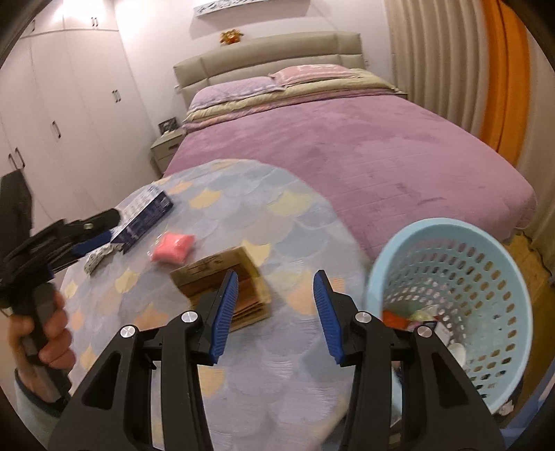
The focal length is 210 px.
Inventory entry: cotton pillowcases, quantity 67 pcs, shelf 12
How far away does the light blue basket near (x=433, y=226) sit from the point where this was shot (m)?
about 0.221 m

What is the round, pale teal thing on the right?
It is a plastic tub or basin.

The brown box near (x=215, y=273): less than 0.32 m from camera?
yes

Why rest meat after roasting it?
Resting lets the juices settle back into the meat so it stays moist when cut.

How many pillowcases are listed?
67 pcs

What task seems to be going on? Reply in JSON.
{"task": "putting items from a surface into a round tub"}

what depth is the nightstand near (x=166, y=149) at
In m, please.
about 1.808 m

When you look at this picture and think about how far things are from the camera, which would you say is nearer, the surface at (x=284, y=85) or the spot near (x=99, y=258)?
the spot near (x=99, y=258)

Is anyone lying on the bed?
No, nobody is.

